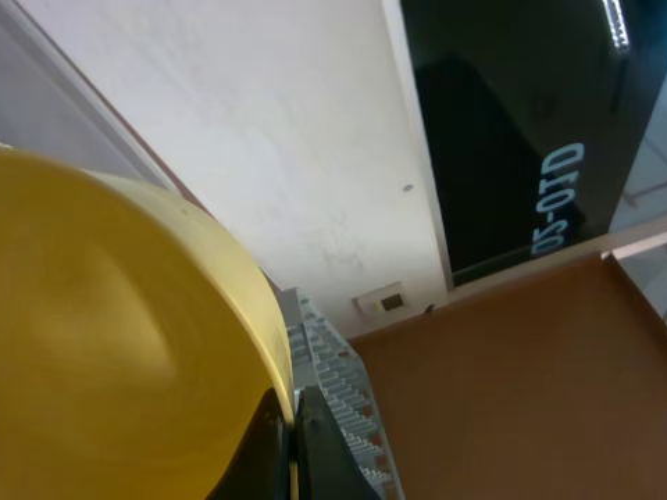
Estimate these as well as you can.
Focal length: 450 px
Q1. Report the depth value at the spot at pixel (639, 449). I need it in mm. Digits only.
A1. 1003

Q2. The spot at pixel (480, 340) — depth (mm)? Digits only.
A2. 1226

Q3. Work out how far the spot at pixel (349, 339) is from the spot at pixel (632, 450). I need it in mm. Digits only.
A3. 683

